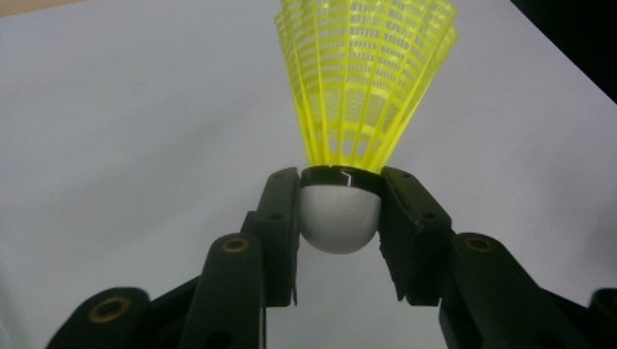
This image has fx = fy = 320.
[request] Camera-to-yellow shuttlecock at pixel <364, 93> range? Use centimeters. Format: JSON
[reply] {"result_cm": 8.0}
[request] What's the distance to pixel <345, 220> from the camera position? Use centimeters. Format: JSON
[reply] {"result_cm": 8.9}
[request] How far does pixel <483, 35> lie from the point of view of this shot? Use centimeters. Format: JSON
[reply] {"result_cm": 35.2}
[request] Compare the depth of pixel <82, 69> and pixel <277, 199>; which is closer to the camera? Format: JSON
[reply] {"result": "pixel <277, 199>"}
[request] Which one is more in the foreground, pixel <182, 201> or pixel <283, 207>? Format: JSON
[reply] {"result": "pixel <283, 207>"}
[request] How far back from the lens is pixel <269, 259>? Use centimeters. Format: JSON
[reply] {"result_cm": 7.6}
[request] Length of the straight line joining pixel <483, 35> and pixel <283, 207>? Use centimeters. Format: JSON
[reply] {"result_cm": 37.6}
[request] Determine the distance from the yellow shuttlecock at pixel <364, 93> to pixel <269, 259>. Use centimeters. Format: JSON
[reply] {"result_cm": 4.7}
